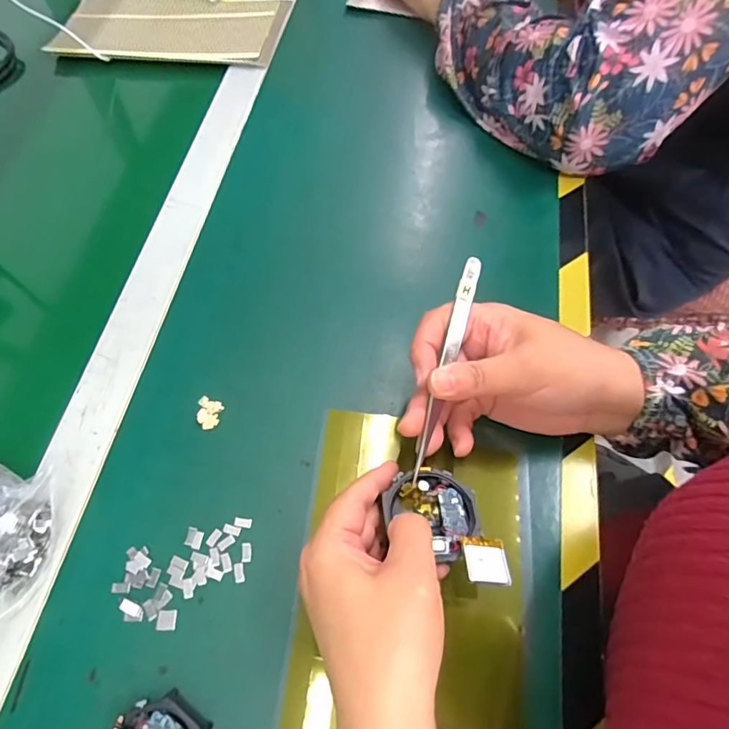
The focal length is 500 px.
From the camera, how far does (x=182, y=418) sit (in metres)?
0.325

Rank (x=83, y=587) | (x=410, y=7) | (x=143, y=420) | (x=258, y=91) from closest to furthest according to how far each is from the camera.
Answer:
(x=83, y=587)
(x=143, y=420)
(x=258, y=91)
(x=410, y=7)

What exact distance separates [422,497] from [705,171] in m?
0.530

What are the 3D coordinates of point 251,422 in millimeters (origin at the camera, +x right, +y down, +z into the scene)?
(-77, 40, 328)

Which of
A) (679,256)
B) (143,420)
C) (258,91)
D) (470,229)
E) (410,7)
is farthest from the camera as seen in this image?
(679,256)

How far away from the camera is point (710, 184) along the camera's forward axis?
0.597 meters

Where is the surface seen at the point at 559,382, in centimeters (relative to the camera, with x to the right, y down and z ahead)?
(10.0, 1.0, 27.3)

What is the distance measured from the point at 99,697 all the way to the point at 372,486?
0.183 m

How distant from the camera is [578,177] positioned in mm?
449

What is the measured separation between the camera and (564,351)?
0.284 meters

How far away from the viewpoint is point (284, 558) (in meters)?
0.286

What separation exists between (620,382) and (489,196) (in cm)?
22.0

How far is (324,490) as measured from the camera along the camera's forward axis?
30.4cm

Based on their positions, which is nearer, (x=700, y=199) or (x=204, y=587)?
(x=204, y=587)

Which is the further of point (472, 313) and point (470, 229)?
point (470, 229)

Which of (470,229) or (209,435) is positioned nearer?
(209,435)

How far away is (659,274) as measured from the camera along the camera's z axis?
65.1 centimetres

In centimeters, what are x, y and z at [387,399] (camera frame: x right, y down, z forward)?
(1.3, 2.5, 33.7)

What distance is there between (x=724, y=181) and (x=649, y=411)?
437 mm

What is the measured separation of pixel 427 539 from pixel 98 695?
0.194m

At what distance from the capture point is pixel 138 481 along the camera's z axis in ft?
0.997

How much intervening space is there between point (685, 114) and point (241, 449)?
41.1 centimetres

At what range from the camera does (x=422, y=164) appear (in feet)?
1.501
